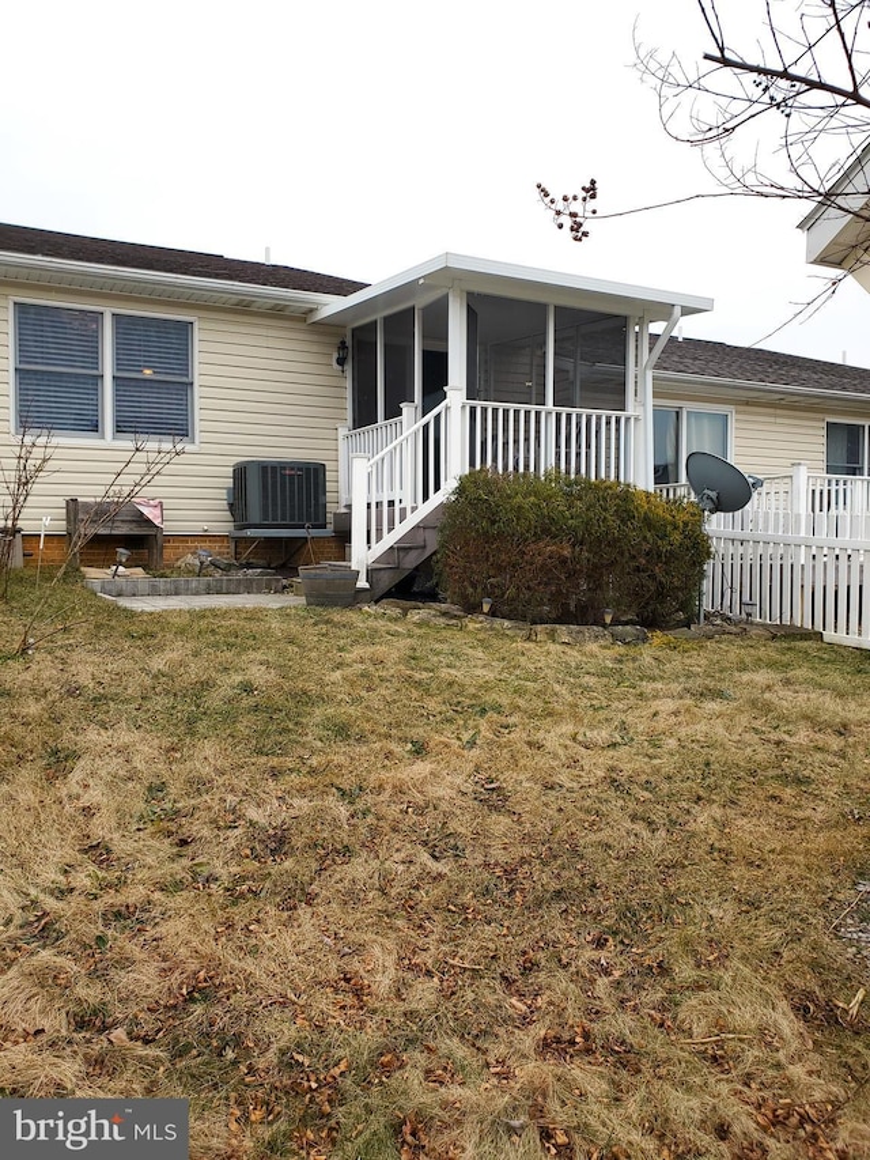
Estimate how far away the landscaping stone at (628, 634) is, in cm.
759.4
